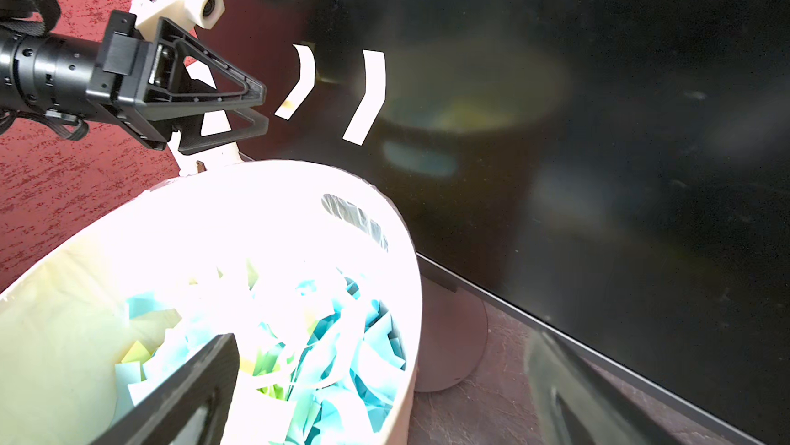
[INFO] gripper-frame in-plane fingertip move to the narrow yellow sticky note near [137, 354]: left: 8.3 inches / down: 6.3 inches
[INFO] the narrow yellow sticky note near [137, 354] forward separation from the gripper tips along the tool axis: 4.3 inches
